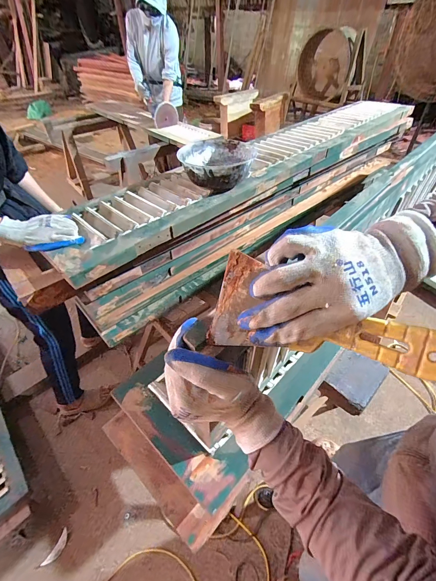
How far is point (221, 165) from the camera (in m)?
0.76
